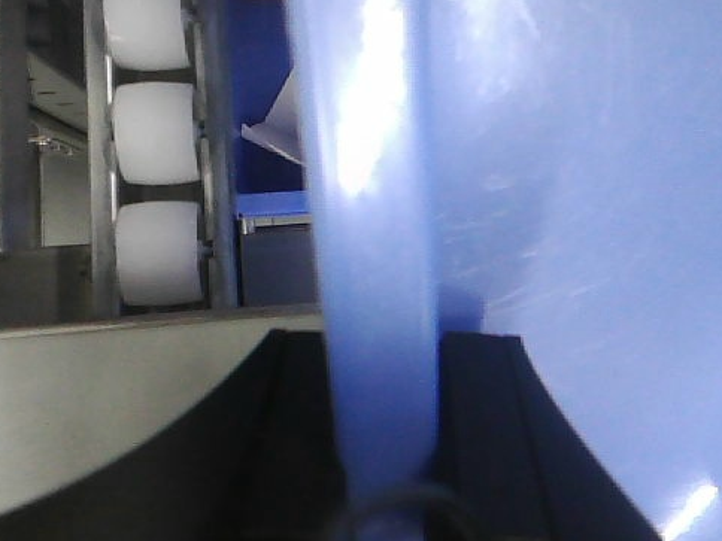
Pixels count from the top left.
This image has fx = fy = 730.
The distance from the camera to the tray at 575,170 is 0.13 m.
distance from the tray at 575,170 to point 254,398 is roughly 0.07 m
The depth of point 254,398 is 0.09 m.
